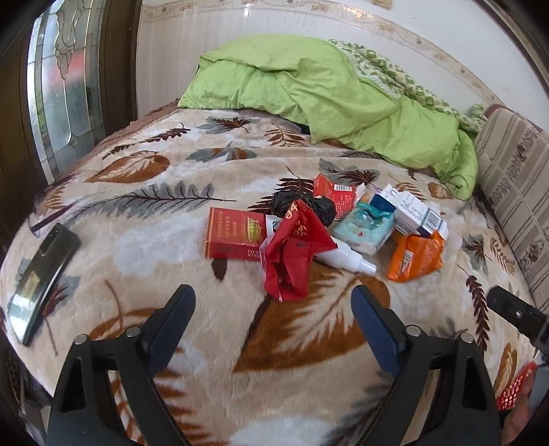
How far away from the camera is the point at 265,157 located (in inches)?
15.04

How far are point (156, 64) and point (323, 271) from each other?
1.158 metres

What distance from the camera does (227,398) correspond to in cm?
11.5

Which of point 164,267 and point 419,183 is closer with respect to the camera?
point 164,267

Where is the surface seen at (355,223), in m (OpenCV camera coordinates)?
(0.094, -0.006, 0.230)

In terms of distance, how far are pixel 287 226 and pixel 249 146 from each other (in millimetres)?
316

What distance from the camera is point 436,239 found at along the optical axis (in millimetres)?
184

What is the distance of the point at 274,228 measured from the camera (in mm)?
224

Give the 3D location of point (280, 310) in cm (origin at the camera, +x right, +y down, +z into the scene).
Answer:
(0.6, 7.2, 17.4)

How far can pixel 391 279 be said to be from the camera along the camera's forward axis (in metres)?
0.219

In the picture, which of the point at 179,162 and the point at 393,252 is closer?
the point at 393,252

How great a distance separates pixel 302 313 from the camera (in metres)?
0.176

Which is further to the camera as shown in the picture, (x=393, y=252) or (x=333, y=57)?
(x=333, y=57)

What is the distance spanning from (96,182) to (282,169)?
0.330 metres

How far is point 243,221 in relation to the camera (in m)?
0.218

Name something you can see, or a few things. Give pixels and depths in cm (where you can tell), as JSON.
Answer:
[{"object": "dark phone", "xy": [43, 278]}, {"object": "orange packet", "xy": [415, 256], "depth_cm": 20.5}, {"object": "teal pack", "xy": [364, 228], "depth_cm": 22.3}, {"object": "crumpled red wrapper", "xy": [292, 254], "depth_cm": 17.7}, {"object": "leaf-patterned blanket", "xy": [144, 240], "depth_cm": 19.8}, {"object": "green duvet", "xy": [309, 89], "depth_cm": 46.7}]

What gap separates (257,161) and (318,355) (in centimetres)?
29.7

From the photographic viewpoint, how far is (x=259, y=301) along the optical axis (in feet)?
0.584
